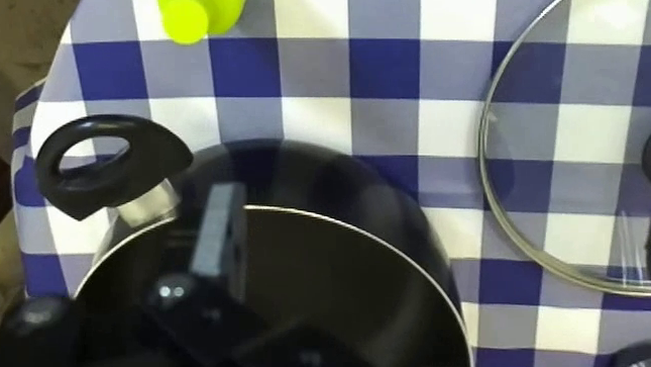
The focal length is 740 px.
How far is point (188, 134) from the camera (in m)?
0.487
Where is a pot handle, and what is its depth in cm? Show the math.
Position in the image: (95, 186)
Edge pixels: (37, 184), (175, 134)
Span in the image = √((175 − 37)² + (184 − 134)²) = 147 px
Actual span ≈ 8.1 cm
Depth = focal length × actual span / span in the image = 740 × 8.1 / 147 = 40.8 cm
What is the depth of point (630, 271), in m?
0.516
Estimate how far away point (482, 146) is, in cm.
46.9
